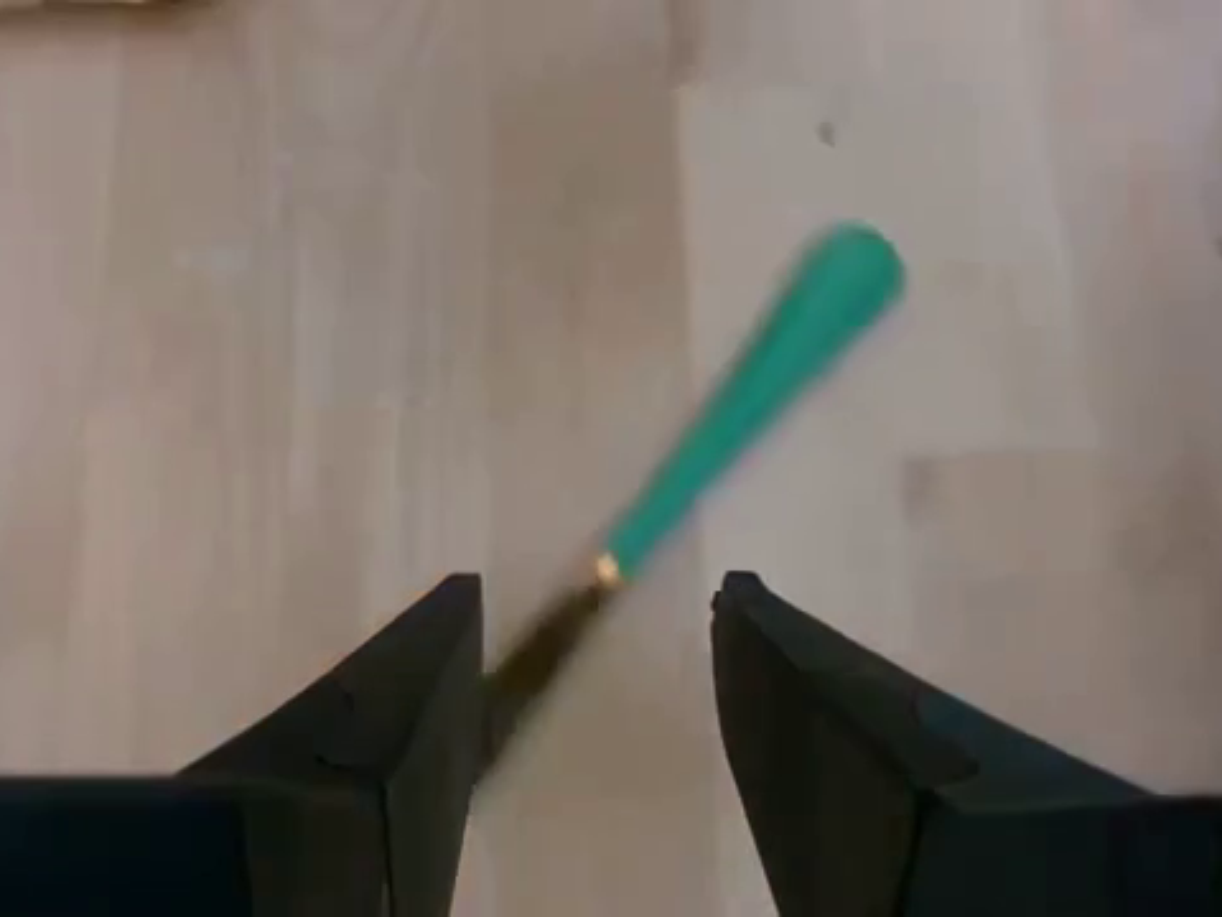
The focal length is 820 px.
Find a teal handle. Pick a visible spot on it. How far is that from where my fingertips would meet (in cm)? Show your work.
Where the fingertips would meet: at (599, 603), depth ≈ 10.9 cm
Teal handle: at (849, 278), depth ≈ 19.4 cm
Ahead = object depth − fingertip depth = 19.4 − 10.9 = 8.5 cm
Right of the fingertips ≈ 6.8 cm
Down from the fingertips ≈ -6.2 cm
Total distance = √(ahead² + right² + down²) = √(8.5² + 6.8² + (-6.2)²) = 12.5 cm
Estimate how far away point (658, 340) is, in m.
0.193
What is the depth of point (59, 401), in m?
0.184
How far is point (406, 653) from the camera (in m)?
0.078
